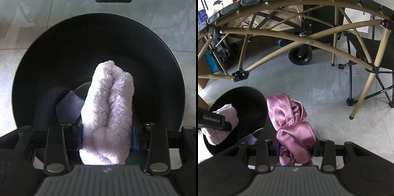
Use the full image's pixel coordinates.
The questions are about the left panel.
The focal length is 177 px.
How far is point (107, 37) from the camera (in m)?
0.278
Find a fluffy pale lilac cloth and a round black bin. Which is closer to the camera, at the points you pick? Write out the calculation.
Fluffy pale lilac cloth: at (109, 109), depth ≈ 12.7 cm
Round black bin: at (85, 43), depth ≈ 28.6 cm
Compare the depths: 12.7 < 28.6
Closer: fluffy pale lilac cloth
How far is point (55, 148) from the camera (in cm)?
7.1
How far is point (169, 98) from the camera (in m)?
0.241
